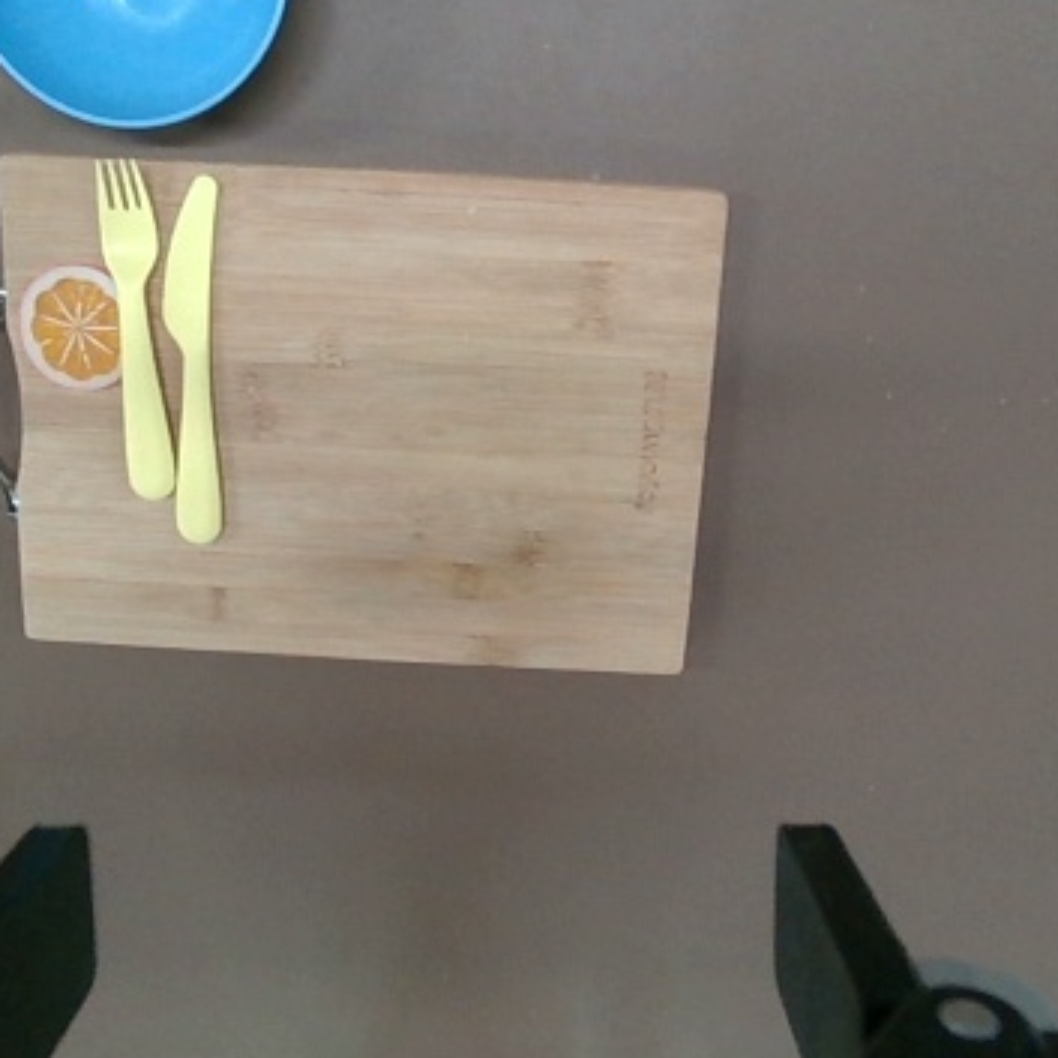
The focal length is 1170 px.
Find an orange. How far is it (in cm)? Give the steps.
Position in the image: (70, 316)
Endpoints: (68, 268), (68, 388)
Span in the image = 388 - 268 = 120 px
Physical span ≈ 5.5 cm
Distance from the camera = focal length · physical span / span in the image = 1170 · 5.5 / 120 = 53.6 cm
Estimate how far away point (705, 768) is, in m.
0.602
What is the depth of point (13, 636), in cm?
58.6
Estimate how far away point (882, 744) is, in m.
0.599
